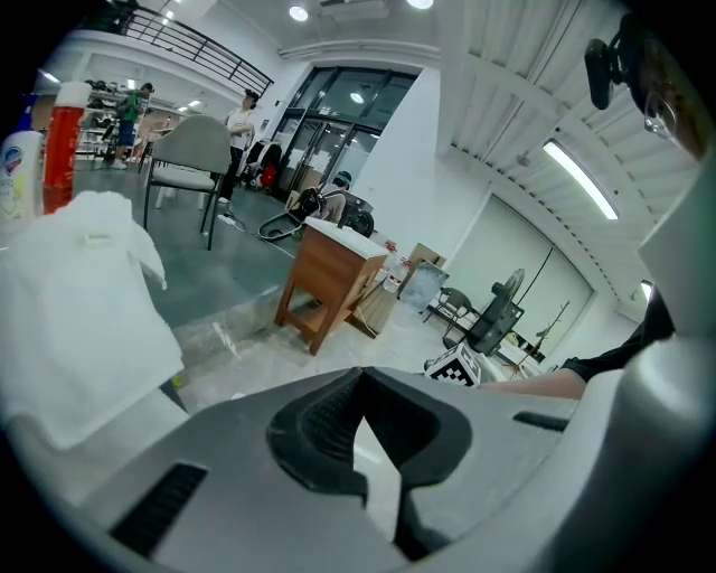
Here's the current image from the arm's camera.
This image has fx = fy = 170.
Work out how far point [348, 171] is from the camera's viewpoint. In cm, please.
Its depth is about 346.9 cm.
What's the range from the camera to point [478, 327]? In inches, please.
95.5 in.
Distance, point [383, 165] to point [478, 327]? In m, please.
Around 3.450 m.
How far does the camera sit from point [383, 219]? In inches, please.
It's 124.4 in away.
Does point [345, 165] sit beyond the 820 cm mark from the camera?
no
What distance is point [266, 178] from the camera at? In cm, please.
372.8 cm from the camera.
